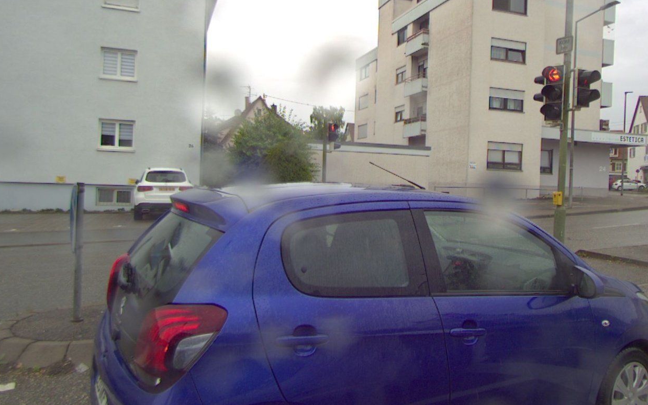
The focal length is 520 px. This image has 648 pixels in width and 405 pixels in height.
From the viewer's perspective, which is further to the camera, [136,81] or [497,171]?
[497,171]

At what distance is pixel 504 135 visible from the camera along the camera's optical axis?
2961cm

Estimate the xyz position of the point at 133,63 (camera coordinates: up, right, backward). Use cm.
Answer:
(523, -741, -2015)

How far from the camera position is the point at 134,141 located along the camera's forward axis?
793 inches

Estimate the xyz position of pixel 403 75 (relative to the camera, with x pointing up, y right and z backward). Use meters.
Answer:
(8.55, 5.57, -35.62)

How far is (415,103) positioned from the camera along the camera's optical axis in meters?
36.1

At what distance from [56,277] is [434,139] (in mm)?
22065

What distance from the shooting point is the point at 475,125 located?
29.0 meters

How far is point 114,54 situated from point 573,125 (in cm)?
2628

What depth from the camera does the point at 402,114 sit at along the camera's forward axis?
120 ft

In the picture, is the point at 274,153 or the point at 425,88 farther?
the point at 425,88

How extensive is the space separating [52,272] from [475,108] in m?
22.3

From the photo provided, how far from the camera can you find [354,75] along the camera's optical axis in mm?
51535

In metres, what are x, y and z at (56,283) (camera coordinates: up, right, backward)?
(-2.84, -9.82, -19.45)

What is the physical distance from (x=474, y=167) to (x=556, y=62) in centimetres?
2203

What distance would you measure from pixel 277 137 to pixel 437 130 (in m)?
16.7

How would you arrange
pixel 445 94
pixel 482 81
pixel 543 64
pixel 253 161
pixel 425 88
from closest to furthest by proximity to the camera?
pixel 543 64 < pixel 253 161 < pixel 482 81 < pixel 445 94 < pixel 425 88

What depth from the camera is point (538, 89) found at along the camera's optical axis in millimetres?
7713

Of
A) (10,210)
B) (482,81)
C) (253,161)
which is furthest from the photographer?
(482,81)

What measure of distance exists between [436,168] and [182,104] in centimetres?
1703

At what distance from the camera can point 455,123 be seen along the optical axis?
98.2ft

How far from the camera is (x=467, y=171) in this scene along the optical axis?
29.0m
